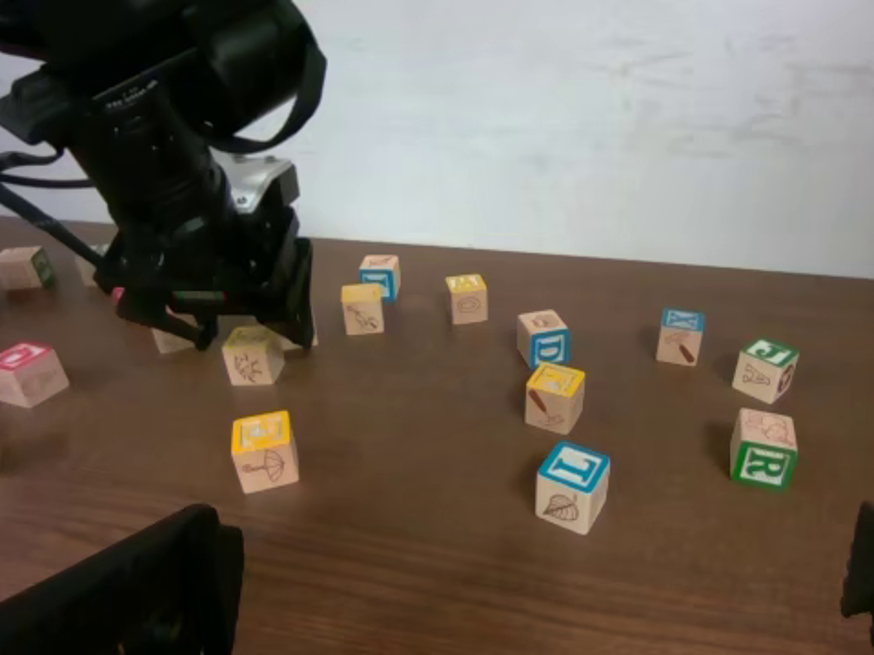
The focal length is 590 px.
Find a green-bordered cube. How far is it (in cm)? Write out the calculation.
Position in the image: (763, 444)
Opposite edges: (757, 485), (771, 414)
Apparent size = √((771 − 757)² + (485 − 414)²) = 72 px
Physical size ≈ 4.3 cm
Depth = focal length × physical size / apparent size = 590 × 4.3 / 72 = 35.2 cm
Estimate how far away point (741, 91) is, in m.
0.524
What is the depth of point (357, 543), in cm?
30.1
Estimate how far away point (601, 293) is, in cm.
55.2
